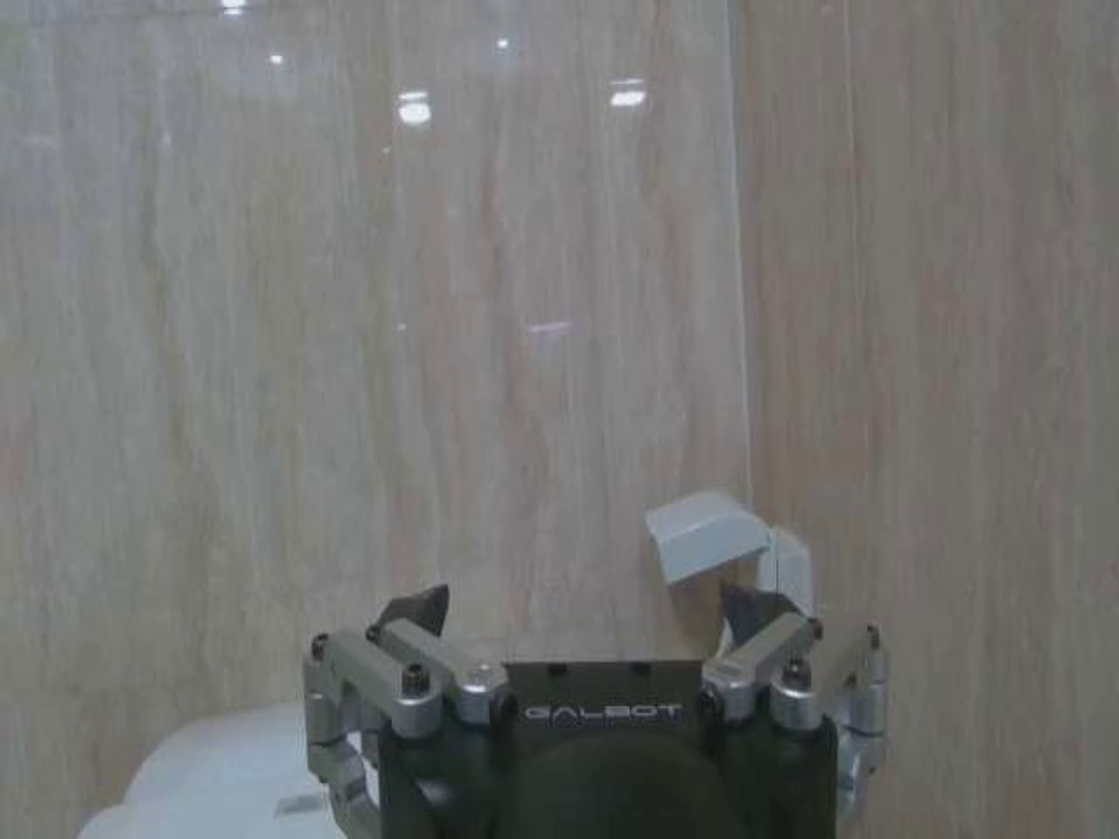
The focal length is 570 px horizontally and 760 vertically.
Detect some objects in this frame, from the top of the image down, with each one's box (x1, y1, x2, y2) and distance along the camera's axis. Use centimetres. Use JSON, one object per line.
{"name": "white toilet paper holder", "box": [645, 491, 817, 615], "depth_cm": 58.0}
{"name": "white toilet", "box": [79, 704, 339, 839], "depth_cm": 50.3}

